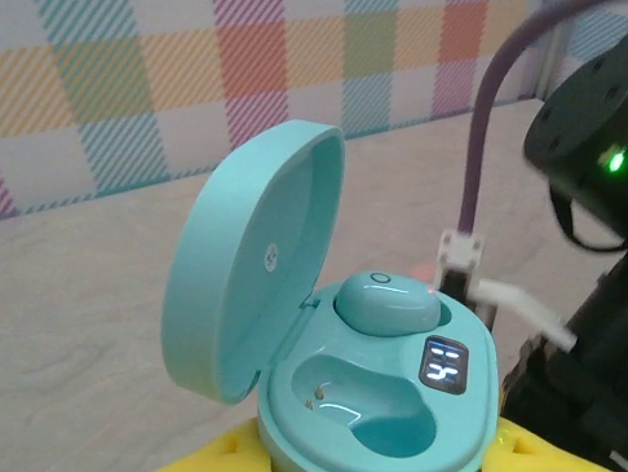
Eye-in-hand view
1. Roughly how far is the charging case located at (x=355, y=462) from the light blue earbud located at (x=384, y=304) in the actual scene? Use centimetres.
3.4
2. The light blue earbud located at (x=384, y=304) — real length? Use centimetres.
2.1
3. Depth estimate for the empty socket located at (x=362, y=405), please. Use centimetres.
8.6
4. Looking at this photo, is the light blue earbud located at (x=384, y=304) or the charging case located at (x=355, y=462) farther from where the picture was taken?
light blue earbud
